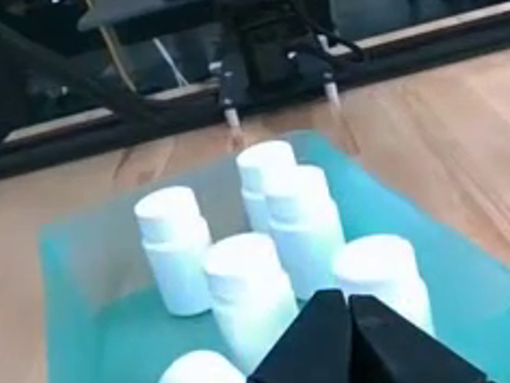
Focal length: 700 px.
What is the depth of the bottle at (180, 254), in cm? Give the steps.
Physical size ≈ 7.6 cm
Opposite edges: (163, 188), (196, 312)
Size in pixels = sqrt((196 - 163)^2 + (312 - 188)^2) = 128 px
Distance from the camera = focal length * physical size / size in pixels = 700 * 7.6 / 128 = 41.6 cm
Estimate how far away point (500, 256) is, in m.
0.403
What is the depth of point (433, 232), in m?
0.313
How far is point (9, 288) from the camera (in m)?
0.514
